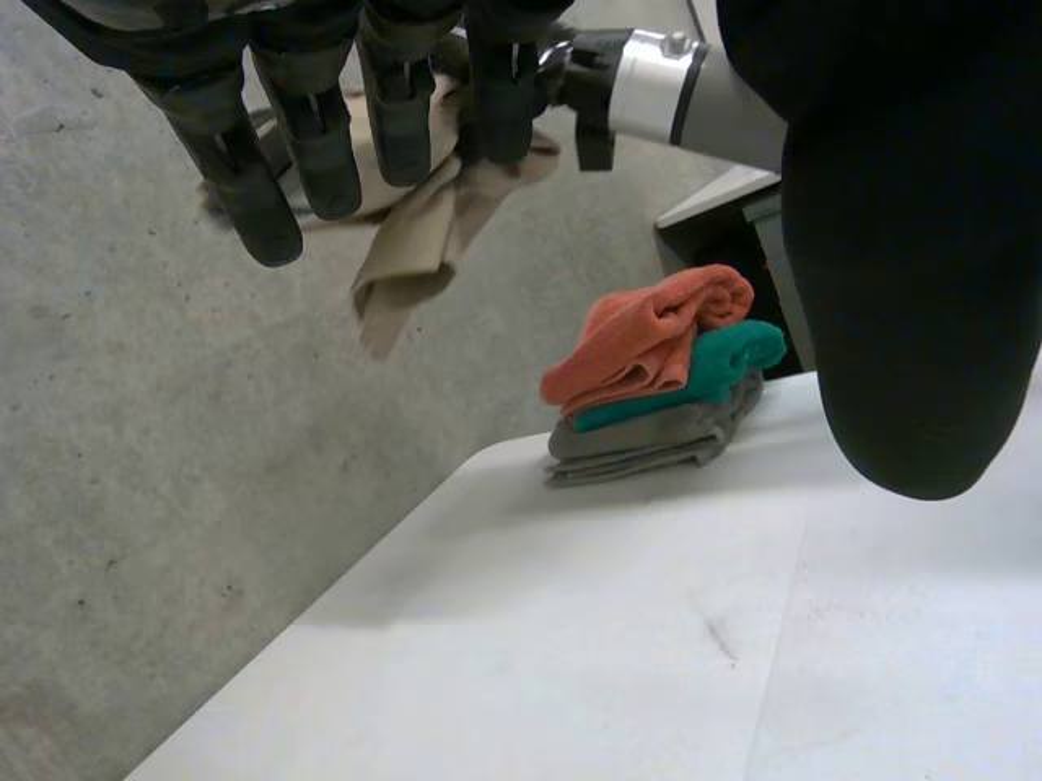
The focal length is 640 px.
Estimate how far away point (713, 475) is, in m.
0.592
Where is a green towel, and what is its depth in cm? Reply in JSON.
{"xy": [751, 345], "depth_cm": 61.4}
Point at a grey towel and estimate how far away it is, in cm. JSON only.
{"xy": [696, 438], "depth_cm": 60.9}
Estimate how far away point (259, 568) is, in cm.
70.1
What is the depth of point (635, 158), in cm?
174.3
